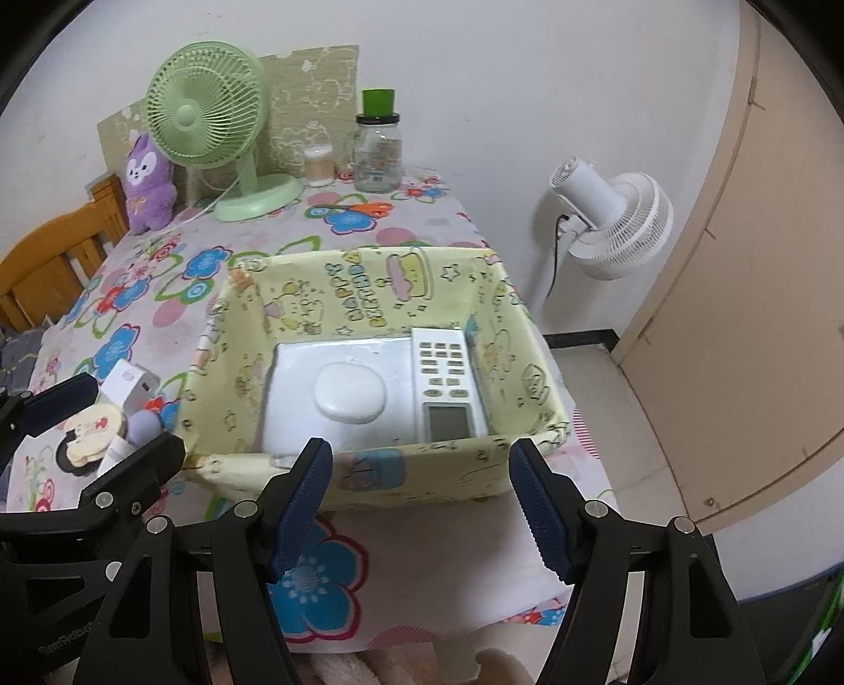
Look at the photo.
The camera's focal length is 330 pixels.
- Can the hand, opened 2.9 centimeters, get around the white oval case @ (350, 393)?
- No
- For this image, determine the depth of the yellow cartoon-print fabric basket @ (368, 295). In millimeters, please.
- Approximately 243 millimeters
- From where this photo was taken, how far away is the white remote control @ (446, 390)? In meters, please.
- Approximately 0.23 meters
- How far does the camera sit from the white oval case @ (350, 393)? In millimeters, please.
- Approximately 229 millimeters
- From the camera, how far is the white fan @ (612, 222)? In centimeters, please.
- Approximately 55 centimeters
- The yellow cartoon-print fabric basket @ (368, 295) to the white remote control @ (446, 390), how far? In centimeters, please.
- Approximately 9 centimeters
